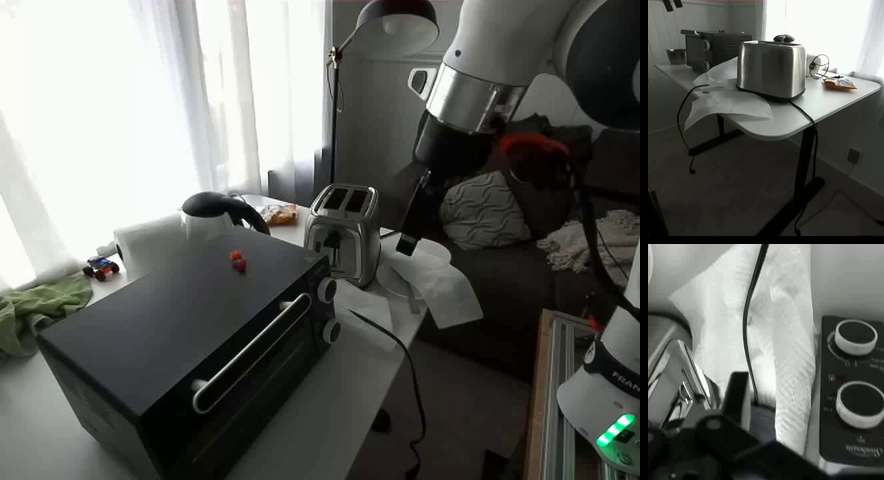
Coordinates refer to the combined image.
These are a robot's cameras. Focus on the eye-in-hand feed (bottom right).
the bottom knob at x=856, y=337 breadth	1.7 inches.
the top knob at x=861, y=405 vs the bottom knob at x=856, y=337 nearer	The top knob.
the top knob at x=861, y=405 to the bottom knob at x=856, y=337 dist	3.4 inches.
